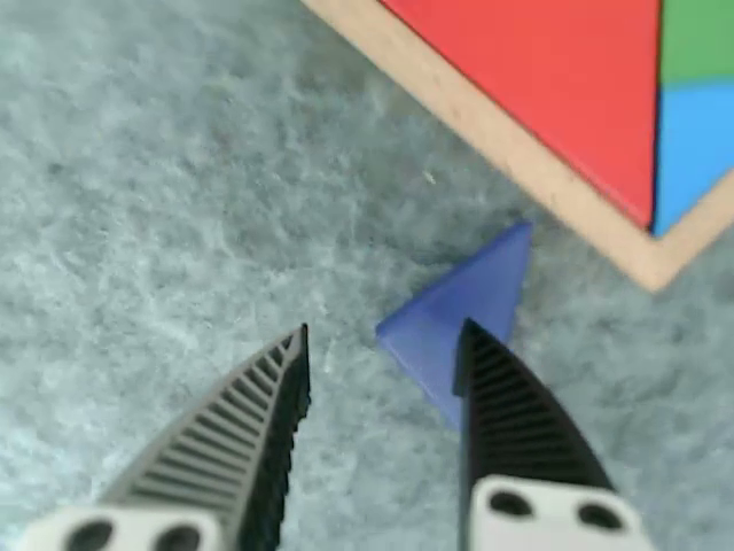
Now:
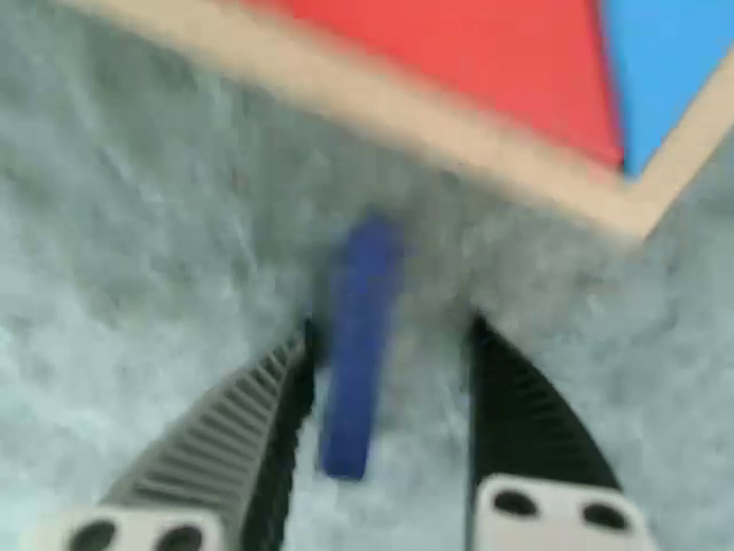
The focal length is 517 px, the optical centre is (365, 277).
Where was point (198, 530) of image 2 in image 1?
on the gripper
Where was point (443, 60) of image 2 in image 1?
[543, 121]
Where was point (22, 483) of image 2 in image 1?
[104, 387]
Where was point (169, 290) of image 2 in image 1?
[292, 248]
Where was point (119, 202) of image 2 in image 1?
[286, 171]
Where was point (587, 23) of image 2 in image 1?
[644, 121]
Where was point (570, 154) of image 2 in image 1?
[618, 210]
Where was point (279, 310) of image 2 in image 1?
[366, 287]
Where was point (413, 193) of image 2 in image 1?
[494, 220]
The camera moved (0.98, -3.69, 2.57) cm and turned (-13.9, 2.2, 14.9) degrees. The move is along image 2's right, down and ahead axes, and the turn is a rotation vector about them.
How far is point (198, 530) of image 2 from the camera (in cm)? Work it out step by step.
Same point in image 1: it moves with the camera, so can't triangulate
Estimated depth: about 6.9 cm
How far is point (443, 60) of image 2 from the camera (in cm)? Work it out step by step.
Same point in image 1: (543, 121)
Lens distortion: small
Corrected for the turn = (543, 121) rotated by (13.9, -2.2, -14.9) degrees = (473, -71)
Shift in y = -71 - 60 = -131 px
Pixels from centre = -71 - 277 = -348 px
Depth = (focal length * move down - pixels from centre * move ahead) / shift = (517 * (-3.69) - (-348) * 2.57) / (-131) = (-1907.73 - (-894.36)) / (-131) = -1013.37 / (-131) = 7.7 cm
